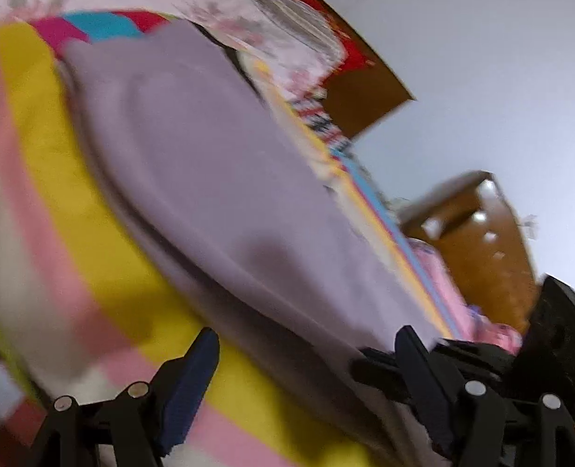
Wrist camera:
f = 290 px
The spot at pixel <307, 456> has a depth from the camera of 146 mm.
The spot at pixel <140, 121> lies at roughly 179 mm from the camera.
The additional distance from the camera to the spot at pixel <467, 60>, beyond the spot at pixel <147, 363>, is 1054 mm.
